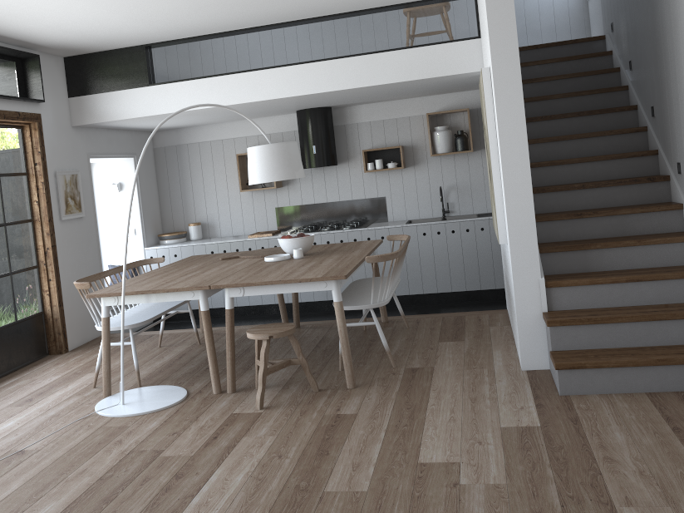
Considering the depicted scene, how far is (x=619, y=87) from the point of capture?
6400 millimetres

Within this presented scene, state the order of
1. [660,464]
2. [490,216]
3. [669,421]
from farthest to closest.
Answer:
[490,216] > [669,421] > [660,464]

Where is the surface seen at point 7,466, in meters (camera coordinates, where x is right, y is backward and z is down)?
(-1.85, -4.09, 1.16)

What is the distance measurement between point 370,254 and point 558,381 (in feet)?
6.45

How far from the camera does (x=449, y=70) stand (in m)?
6.46

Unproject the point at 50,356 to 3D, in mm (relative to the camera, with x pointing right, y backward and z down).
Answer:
(-2705, -6774, 925)

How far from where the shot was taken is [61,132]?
6952 millimetres

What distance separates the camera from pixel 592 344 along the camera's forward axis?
4593 mm

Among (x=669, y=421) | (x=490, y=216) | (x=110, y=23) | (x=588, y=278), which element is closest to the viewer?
(x=669, y=421)

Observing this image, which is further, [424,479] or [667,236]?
[667,236]

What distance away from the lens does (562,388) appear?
439 centimetres

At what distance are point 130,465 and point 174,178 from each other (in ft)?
18.3

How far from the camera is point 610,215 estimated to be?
5250 millimetres

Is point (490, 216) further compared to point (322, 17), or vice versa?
point (490, 216)

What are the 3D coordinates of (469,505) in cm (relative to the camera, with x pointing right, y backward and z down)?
(52, -317, 102)

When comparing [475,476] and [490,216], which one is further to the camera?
[490,216]

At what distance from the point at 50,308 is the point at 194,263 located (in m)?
1.52

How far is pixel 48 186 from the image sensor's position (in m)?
6.69

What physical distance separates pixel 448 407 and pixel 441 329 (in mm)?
1960

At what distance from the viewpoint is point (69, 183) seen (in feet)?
23.0

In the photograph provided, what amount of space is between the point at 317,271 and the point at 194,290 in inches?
33.5

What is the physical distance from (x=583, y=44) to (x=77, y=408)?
5.62 metres

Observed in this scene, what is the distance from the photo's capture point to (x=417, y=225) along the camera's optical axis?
8.03 metres
